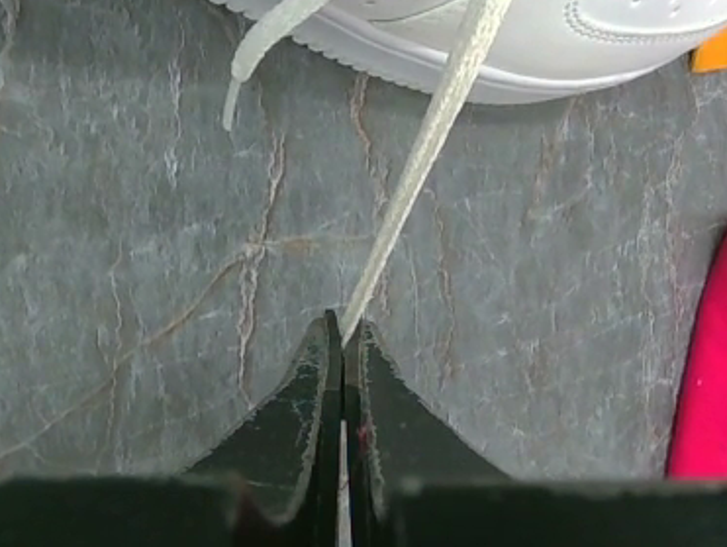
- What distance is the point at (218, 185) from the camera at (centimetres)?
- The camera is 19.4 centimeters from the point at (218, 185).
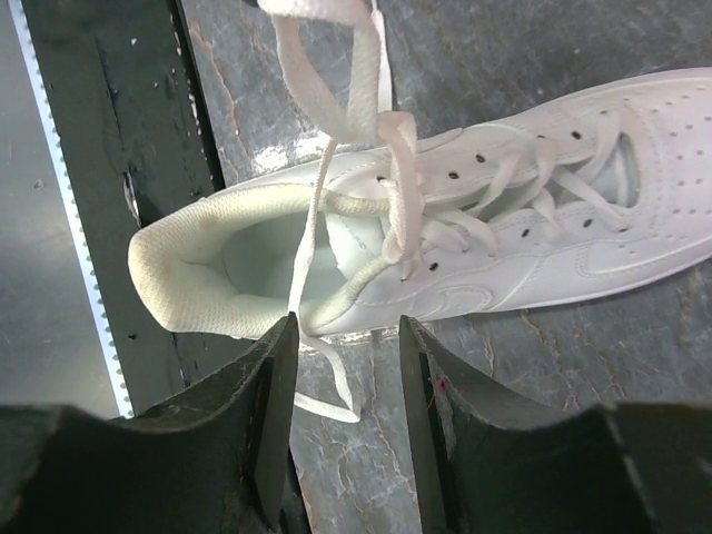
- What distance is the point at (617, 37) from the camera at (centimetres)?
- The camera is 21.9 centimeters from the point at (617, 37).
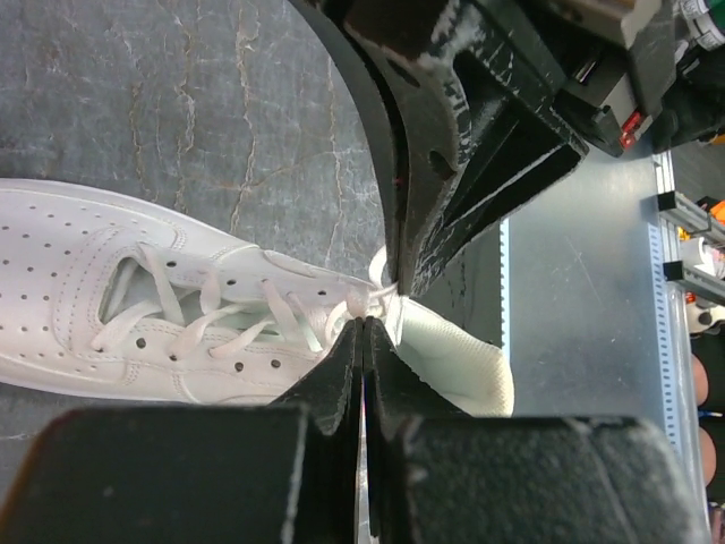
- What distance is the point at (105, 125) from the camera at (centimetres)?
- The camera is 24.3 centimeters from the point at (105, 125).
